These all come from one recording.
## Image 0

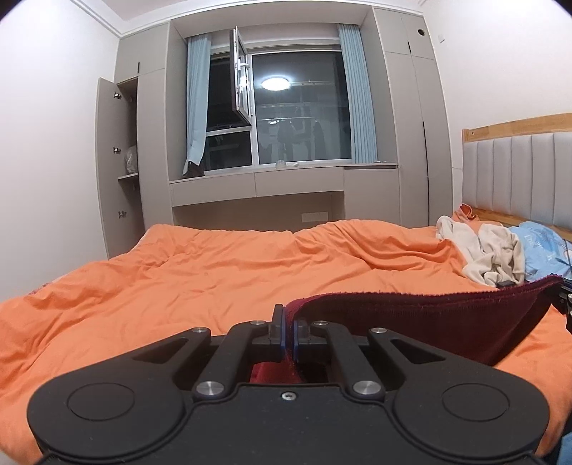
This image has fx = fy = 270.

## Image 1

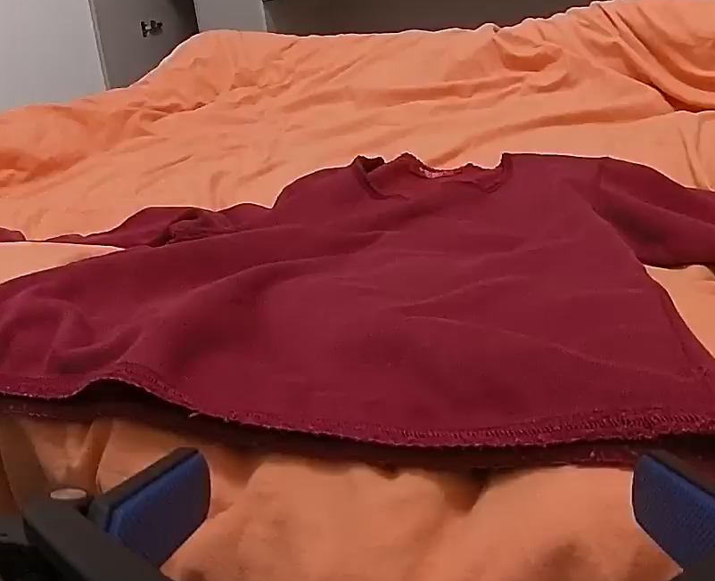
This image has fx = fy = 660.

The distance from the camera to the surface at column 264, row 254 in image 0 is 1.22 metres.
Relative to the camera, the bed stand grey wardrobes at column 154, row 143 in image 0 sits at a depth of 1.93 metres.
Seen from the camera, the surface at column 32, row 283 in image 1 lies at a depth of 0.32 metres.
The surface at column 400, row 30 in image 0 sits 1.74 metres from the camera.
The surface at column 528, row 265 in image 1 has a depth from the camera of 0.35 metres.
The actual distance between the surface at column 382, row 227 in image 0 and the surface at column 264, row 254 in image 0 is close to 0.55 metres.
